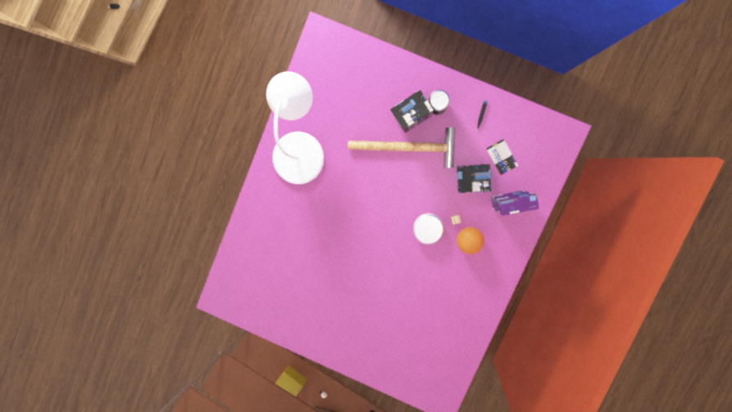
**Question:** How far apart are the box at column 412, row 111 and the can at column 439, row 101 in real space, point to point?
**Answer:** approximately 0.08 metres

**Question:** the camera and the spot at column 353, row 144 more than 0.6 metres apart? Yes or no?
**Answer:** yes

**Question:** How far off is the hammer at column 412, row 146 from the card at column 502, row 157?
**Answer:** approximately 0.25 metres

